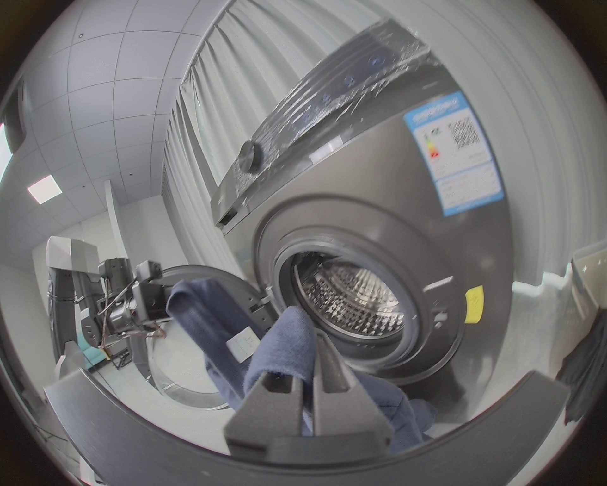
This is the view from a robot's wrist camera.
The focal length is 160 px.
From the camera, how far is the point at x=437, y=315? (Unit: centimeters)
17.3 centimeters
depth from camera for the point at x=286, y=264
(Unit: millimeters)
362 millimeters
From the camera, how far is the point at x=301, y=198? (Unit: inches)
9.4 inches
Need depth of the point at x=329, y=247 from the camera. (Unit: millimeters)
244 millimeters
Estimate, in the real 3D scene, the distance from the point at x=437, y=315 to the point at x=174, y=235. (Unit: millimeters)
4279 millimeters
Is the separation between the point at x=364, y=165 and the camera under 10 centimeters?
No
